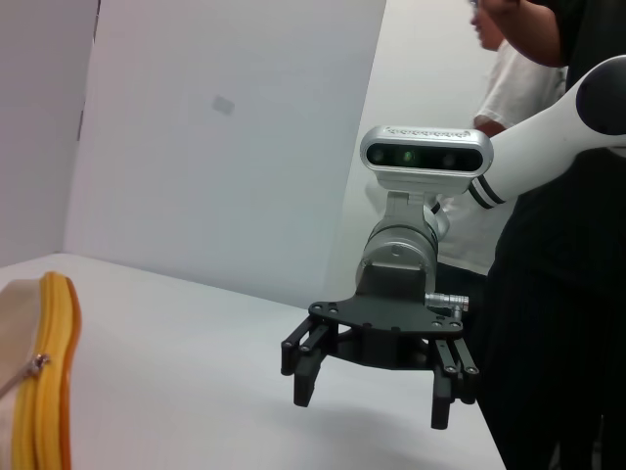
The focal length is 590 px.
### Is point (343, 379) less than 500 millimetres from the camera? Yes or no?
no

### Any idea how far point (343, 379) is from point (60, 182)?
514 millimetres

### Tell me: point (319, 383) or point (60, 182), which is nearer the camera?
point (319, 383)

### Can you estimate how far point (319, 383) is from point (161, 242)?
411 millimetres

